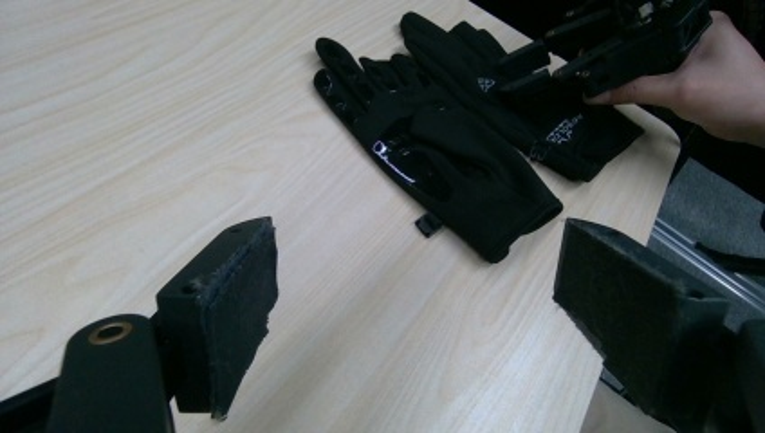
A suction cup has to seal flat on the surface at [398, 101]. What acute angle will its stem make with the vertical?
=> 9°
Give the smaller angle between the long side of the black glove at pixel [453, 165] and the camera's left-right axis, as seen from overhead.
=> 51°
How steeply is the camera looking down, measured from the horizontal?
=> 56°
